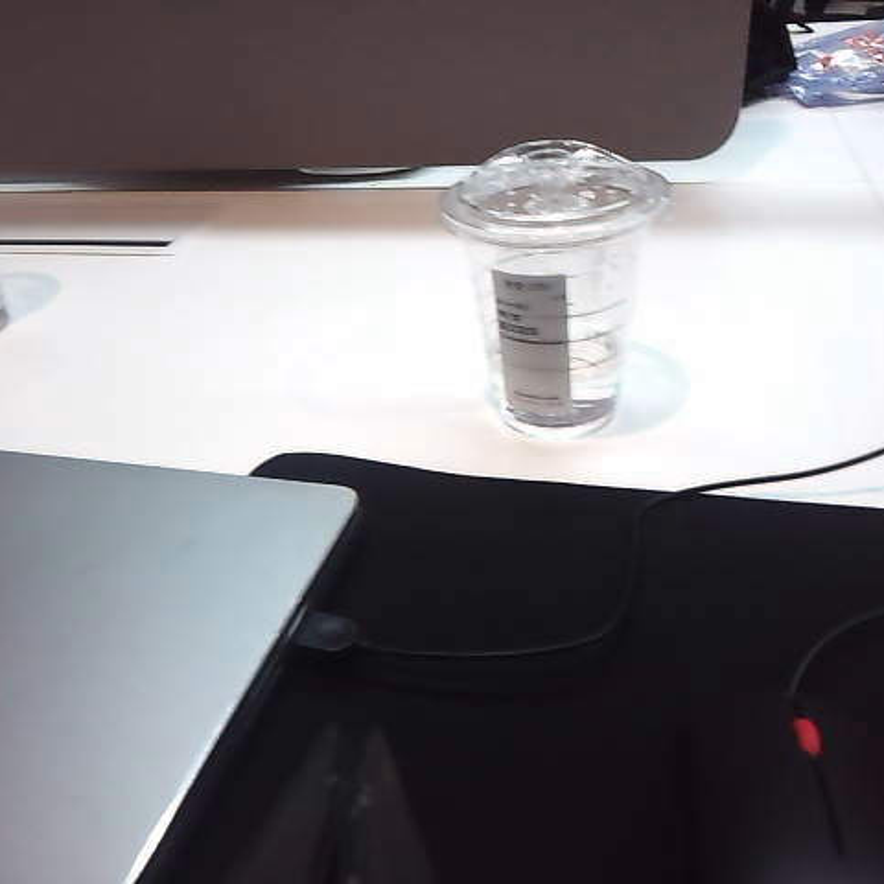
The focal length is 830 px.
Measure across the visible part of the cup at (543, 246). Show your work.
True size: about 12.6 cm
Edge pixels: (501, 413), (570, 140)
Size in pixels = sqrt((570 - 501)^2 + (413 - 140)^2) = 282 px
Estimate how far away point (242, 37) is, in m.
0.659
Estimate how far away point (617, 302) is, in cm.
35.4
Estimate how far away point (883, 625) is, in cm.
27.2
